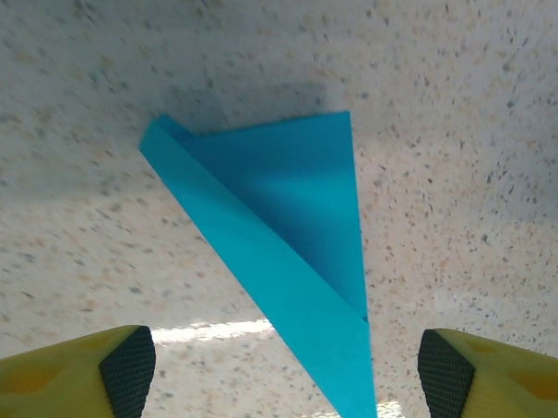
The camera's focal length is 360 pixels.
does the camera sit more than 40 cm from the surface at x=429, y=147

No.

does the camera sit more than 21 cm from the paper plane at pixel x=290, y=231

No.

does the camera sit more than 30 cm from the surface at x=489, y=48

No.

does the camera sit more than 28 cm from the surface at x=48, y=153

No.

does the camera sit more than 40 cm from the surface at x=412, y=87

No.

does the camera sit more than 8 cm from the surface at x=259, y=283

Yes.

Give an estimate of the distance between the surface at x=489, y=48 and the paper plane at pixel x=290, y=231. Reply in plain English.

distance from the surface at x=489, y=48 to the paper plane at pixel x=290, y=231 is roughly 12.4 cm

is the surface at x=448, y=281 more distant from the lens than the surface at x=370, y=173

Yes.

